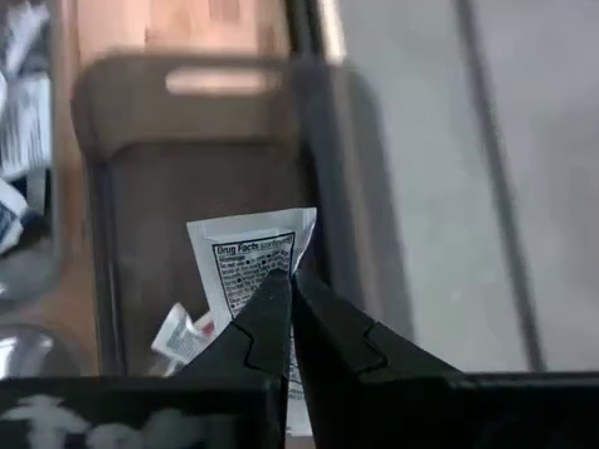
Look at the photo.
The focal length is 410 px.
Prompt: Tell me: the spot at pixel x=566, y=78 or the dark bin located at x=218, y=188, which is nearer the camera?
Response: dark bin located at x=218, y=188

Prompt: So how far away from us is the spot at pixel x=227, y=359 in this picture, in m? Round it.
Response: 0.06

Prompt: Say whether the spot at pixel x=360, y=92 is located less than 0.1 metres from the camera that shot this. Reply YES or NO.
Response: NO.

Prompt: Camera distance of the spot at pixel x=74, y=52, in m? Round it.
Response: 0.23

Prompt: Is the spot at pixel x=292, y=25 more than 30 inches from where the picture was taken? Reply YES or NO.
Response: NO.

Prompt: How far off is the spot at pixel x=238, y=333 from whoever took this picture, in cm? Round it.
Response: 7

